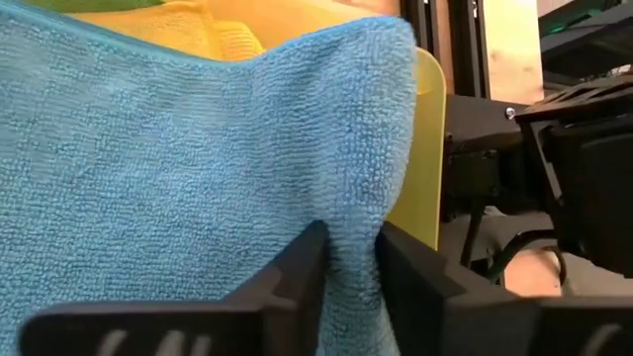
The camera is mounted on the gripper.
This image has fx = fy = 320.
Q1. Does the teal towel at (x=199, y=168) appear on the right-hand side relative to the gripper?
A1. Nope.

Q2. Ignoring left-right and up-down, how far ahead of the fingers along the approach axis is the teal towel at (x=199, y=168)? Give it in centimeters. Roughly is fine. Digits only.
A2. 3

